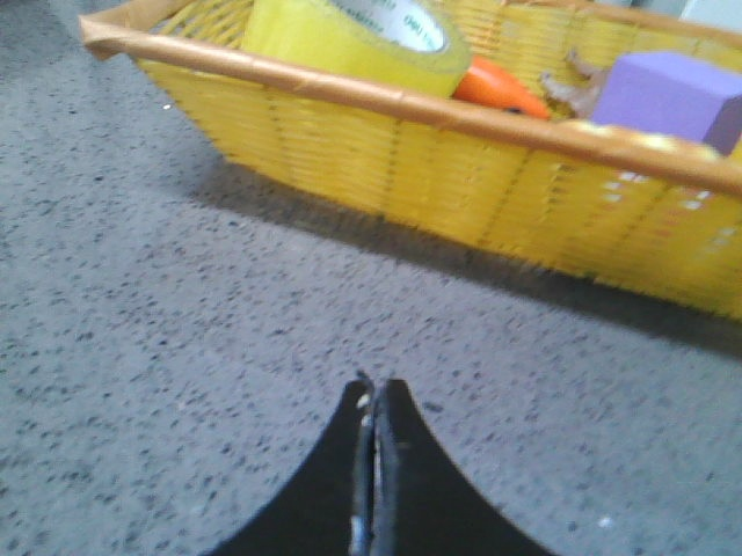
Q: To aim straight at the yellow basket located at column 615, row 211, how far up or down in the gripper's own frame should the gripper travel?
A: Move 1.8 cm up.
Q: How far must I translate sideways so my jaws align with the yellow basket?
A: For the yellow basket: 8.6 cm right.
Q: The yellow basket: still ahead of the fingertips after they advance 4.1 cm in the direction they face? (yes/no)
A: yes
